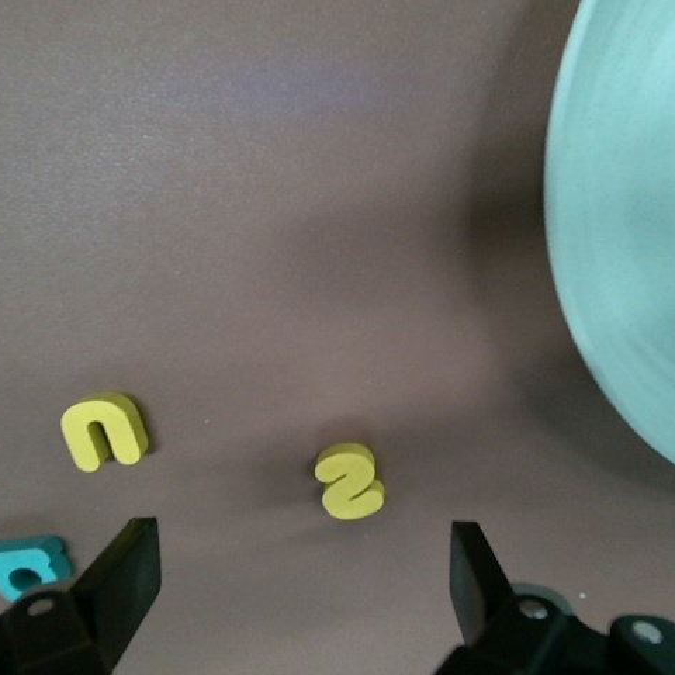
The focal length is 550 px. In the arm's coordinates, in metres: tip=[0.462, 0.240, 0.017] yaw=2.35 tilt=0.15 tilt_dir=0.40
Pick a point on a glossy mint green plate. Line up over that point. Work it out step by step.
Glossy mint green plate: pixel (668, 162)
Going straight down, the gripper lands at: (316, 495)
Gap right in the picture: about 0.099 m
Gap up in the picture: about 0.107 m
Picture right, in the arm's axes = (cos(yaw), sin(yaw)) = (cos(2.35), sin(2.35)) = (-0.703, 0.711)
Picture up, in the arm's axes = (-sin(yaw), cos(yaw)) = (-0.711, -0.703)
Move = gap right * picture right + gap up * picture up = 0.099 * (-0.703, 0.711) + 0.107 * (-0.711, -0.703) = (-0.146, -0.005) m
New position = tip + move = (0.462, 0.240) + (-0.146, -0.005) = (0.316, 0.235) m
Distance to move = sqrt((-0.146)^2 + (-0.005)^2) = 0.146 m
Lined up before the move (within 0.02 m)? 0.146 >= 0.02, so no
